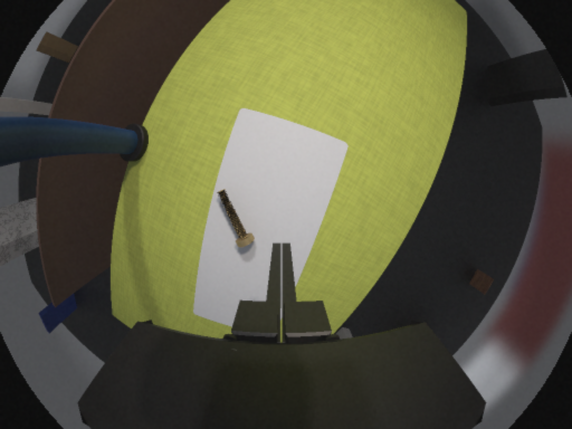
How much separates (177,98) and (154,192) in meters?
0.217

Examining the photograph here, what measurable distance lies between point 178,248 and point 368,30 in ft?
2.357

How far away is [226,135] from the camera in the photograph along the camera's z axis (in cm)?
34.8

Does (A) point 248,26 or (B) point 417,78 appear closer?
(A) point 248,26

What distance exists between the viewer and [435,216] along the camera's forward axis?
1274 mm

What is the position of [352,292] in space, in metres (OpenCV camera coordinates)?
(0.169, 0.197, 0.441)

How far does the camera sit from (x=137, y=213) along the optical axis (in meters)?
0.372

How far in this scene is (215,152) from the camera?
0.354 m

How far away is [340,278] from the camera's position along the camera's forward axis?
430 mm

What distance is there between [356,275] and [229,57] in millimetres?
584

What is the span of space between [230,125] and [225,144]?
0.040 meters

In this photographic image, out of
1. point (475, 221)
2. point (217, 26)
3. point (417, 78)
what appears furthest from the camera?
point (475, 221)

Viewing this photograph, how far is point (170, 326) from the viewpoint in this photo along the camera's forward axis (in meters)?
0.452

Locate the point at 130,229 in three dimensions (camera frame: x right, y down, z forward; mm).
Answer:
(-401, 39, 380)

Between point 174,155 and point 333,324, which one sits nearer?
point 174,155

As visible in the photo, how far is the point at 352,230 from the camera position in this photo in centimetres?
40.4

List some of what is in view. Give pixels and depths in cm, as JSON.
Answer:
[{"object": "bolt", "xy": [236, 222], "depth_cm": 36.0}]

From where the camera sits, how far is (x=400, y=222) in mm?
406
